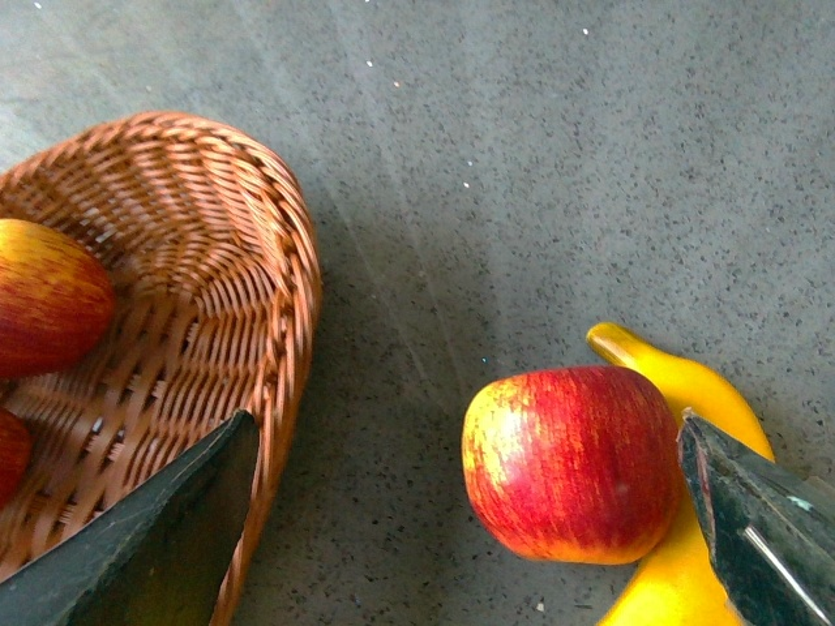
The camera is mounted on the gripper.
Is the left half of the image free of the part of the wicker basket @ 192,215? no
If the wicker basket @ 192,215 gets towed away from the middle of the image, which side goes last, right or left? right
